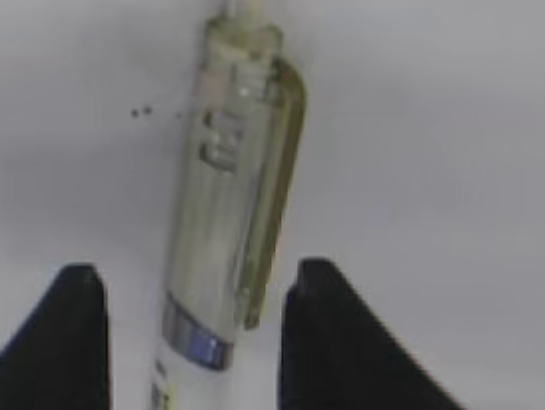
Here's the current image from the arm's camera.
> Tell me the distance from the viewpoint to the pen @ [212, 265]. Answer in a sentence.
The camera is 5.7 inches from the pen @ [212, 265].
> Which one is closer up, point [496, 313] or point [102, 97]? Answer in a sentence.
Point [102, 97] is nearer.
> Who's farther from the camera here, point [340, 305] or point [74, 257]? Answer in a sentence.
That's point [74, 257].
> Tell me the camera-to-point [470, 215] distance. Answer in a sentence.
I'd estimate 6.0 inches.
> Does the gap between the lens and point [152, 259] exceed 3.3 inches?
yes
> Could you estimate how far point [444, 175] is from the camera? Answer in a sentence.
The camera is 5.9 inches from point [444, 175].
